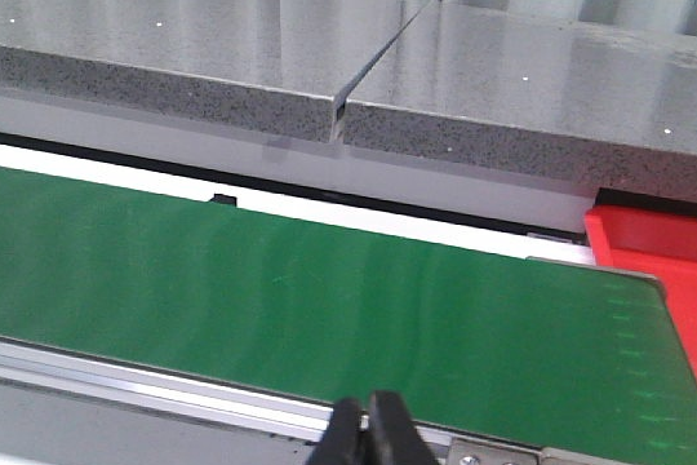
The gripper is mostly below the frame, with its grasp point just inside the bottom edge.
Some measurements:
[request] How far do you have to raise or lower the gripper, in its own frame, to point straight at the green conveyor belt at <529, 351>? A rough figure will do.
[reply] Go 7cm down.
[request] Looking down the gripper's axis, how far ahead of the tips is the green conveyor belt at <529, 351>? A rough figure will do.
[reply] 17cm ahead.
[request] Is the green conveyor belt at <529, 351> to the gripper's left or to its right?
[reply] Should be right.
